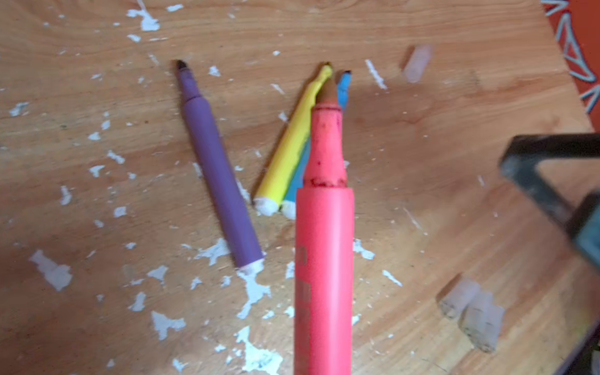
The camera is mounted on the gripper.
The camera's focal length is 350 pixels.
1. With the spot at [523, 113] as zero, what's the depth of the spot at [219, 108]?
approx. -17.2 centimeters
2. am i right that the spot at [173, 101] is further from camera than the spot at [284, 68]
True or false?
false
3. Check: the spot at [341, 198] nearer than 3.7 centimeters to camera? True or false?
false
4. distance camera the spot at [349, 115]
approx. 27.2 centimeters
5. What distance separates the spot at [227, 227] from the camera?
approx. 19.6 centimeters
